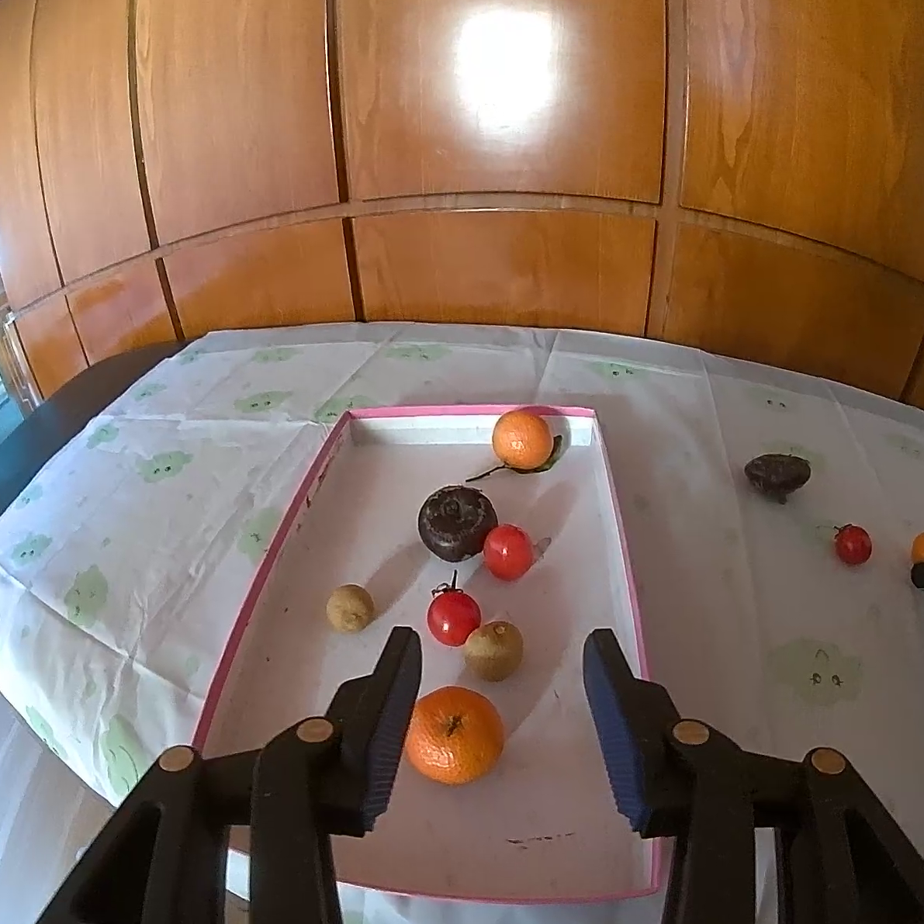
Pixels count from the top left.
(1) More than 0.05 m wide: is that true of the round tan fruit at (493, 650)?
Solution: No.
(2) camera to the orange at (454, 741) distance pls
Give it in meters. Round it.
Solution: 0.16 m.
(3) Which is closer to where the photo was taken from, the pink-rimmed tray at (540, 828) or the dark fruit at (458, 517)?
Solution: The pink-rimmed tray.
